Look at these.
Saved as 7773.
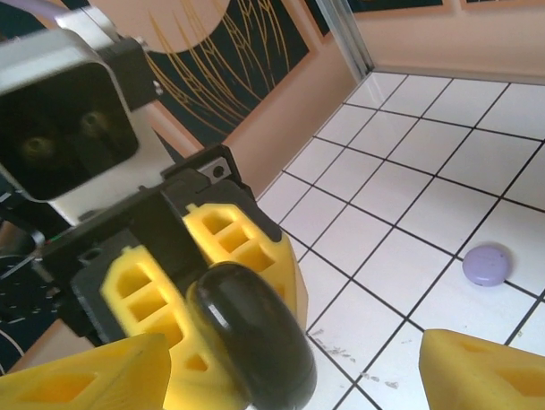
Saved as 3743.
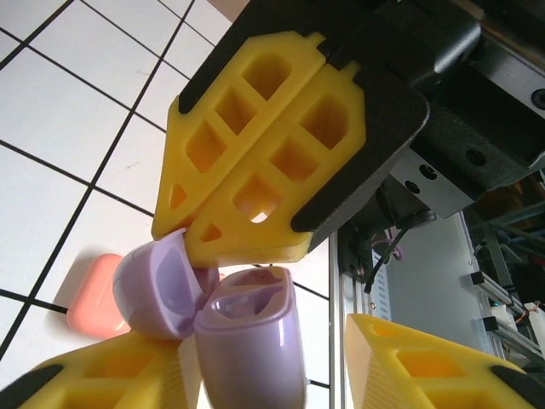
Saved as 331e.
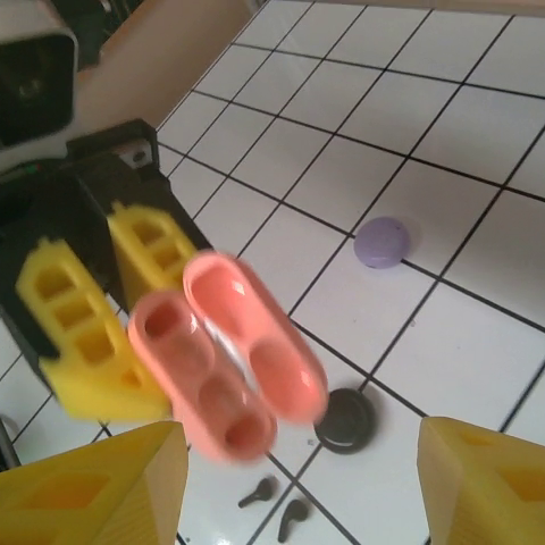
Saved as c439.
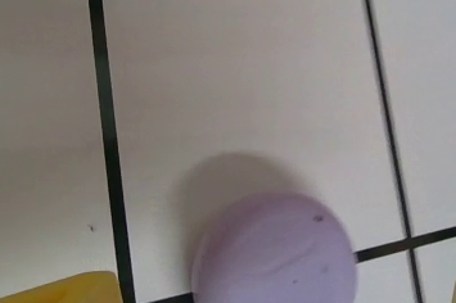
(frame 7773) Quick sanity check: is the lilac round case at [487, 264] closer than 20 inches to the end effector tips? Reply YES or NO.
YES
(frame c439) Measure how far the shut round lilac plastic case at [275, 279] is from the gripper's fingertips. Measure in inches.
1.8 inches
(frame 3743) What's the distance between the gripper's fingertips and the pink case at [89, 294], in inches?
7.4 inches
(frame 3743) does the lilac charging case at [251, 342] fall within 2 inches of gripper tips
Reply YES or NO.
YES
